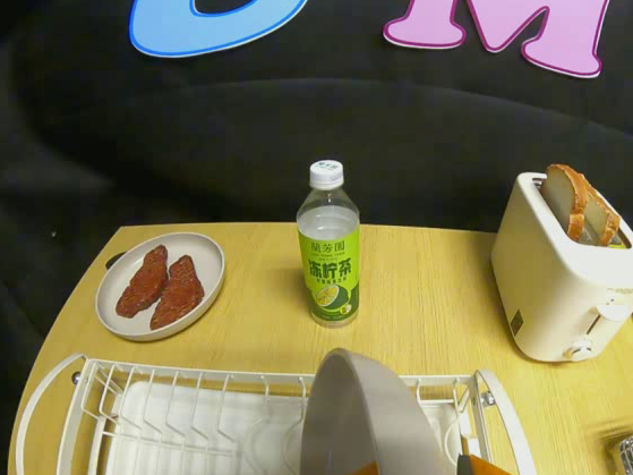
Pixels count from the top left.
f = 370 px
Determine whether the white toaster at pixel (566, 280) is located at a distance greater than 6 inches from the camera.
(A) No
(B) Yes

B

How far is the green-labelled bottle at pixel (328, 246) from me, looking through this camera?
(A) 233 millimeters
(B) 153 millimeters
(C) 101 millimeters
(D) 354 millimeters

D

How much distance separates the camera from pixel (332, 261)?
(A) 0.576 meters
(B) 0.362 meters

B

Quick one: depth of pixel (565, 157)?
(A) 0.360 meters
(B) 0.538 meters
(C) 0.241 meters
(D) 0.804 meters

B

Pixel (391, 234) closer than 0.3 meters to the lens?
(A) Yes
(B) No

B

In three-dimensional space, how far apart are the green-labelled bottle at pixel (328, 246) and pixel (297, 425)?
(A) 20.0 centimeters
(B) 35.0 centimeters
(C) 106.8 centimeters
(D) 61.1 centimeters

A

